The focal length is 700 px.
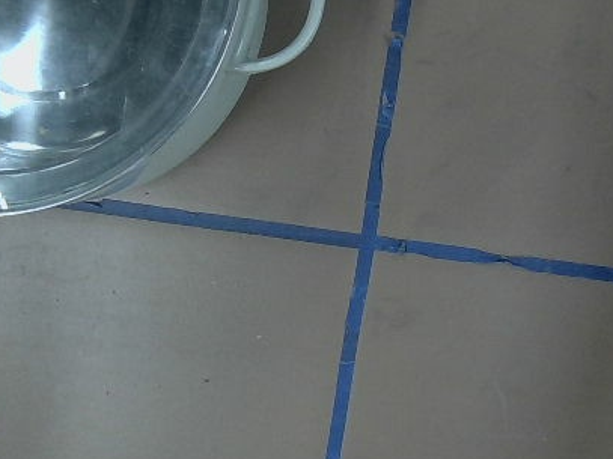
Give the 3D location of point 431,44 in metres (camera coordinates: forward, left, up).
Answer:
(0.439, -0.079, 0.117)

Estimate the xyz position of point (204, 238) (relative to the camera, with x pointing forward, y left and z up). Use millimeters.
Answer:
(458, 67, -6)

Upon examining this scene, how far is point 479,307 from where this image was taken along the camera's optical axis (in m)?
0.47

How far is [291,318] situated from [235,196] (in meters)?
0.09

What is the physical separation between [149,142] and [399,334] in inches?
9.01

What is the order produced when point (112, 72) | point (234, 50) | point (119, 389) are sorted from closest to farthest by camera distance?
point (234, 50)
point (112, 72)
point (119, 389)

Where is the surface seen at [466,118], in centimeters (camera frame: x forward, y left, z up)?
(44.7, -10.3, 7.2)

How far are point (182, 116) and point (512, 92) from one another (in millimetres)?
230

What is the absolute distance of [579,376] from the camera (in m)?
0.47

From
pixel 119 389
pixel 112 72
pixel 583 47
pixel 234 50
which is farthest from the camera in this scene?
pixel 119 389

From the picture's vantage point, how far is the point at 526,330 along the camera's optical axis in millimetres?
469

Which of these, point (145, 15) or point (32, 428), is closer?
point (145, 15)

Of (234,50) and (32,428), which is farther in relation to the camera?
(32,428)

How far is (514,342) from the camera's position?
47.0 centimetres

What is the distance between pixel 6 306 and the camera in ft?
1.52

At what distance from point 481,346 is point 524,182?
0.376ft

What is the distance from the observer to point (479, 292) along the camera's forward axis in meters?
0.46

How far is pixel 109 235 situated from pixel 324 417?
0.19 meters

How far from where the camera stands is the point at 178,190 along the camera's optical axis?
45.3 cm

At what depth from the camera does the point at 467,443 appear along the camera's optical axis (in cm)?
48.1

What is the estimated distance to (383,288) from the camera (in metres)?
0.46

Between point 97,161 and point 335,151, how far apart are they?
0.17 metres

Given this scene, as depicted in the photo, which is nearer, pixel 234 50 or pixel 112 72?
pixel 234 50
